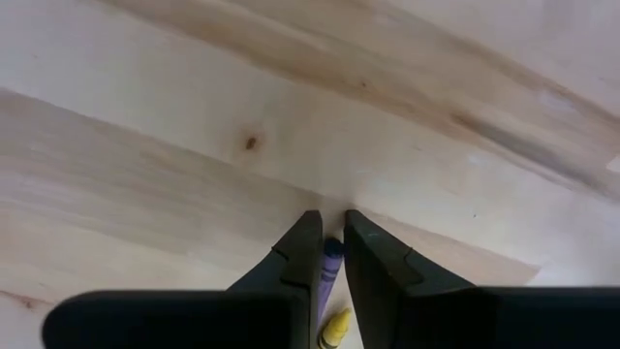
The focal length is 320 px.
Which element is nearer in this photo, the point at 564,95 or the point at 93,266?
the point at 564,95

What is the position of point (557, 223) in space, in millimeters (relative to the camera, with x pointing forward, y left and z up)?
(113, -90, -19)

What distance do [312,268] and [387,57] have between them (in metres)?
0.06

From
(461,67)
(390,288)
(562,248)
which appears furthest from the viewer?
(562,248)

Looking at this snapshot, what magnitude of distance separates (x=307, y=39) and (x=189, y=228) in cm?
7.4

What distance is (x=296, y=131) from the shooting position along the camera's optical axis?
0.310 feet

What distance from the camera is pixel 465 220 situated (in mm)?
112

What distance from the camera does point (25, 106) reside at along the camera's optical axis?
8.9 cm

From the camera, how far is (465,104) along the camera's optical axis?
91 mm

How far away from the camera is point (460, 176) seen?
10.3cm

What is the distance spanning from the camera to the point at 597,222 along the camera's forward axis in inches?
4.45

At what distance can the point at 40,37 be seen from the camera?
0.266ft

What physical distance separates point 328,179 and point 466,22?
5.8 cm

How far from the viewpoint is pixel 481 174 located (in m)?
0.10

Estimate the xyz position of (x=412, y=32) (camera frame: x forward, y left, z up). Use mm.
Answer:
(82, -27, 37)

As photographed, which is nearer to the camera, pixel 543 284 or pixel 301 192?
pixel 301 192

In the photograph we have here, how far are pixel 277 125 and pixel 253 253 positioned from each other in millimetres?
51

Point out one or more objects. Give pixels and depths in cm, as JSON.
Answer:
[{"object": "purple crayon", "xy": [330, 261], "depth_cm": 11.2}, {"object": "yellow crayon", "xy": [335, 329], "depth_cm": 13.0}]
